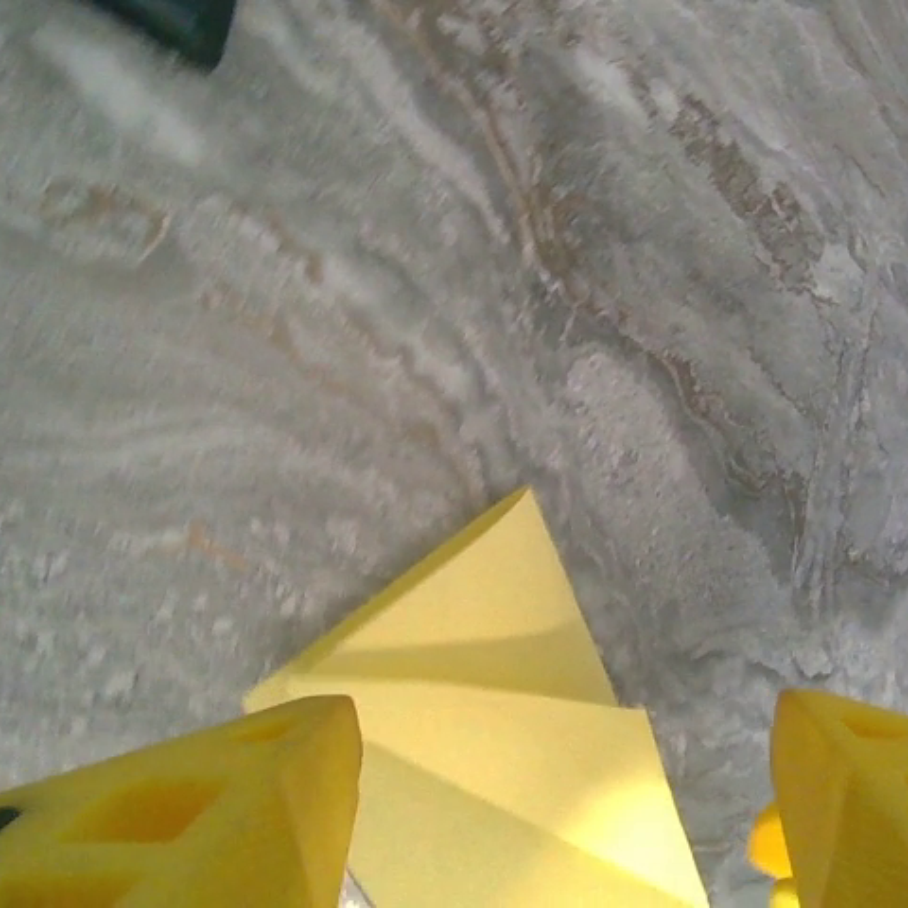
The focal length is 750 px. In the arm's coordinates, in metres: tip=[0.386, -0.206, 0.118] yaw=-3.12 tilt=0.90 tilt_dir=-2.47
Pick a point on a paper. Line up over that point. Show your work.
Paper: pixel (506, 702)
Going straight down, the gripper lands at: (240, 628)
Error right in the picture: about 0.072 m
Error up in the picture: about -0.029 m
Picture right, in the arm's axes = (cos(yaw), sin(yaw)) = (cos(-3.12), sin(-3.12)) = (-1.000, -0.022)
Picture up, in the arm's axes = (-sin(yaw), cos(yaw)) = (0.022, -1.000)
Move = error right * picture right + error up * picture up = 0.072 * (-1.000, -0.022) + (-0.029) * (0.022, -1.000) = (-0.073, 0.027) m
Goal = tip + move = (0.386, -0.206) + (-0.073, 0.027) = (0.313, -0.179) m
Length of the move = sqrt((-0.073)^2 + 0.027^2) = 0.078 m
Lined up before the move (within 0.02 m)? 0.078 >= 0.02, so no
